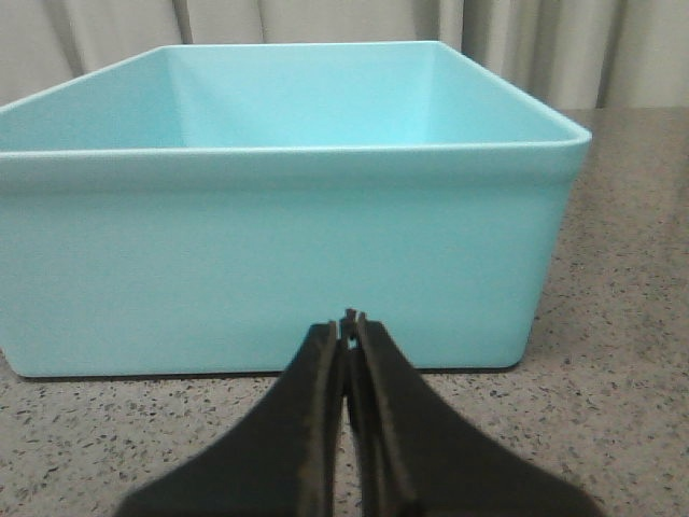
Straight-line distance, pixel (566, 192) to pixel (411, 247)? Give it in m.
0.057m
Locate the large light turquoise-blue rectangular box and estimate the distance from the camera (m).
(279, 260), 0.195m
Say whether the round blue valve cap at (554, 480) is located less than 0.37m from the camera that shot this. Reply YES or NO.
This photo doesn't show any round blue valve cap.
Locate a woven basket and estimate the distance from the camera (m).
This image doesn't seem to have a woven basket in it.
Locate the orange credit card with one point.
I can't find the orange credit card in this picture.
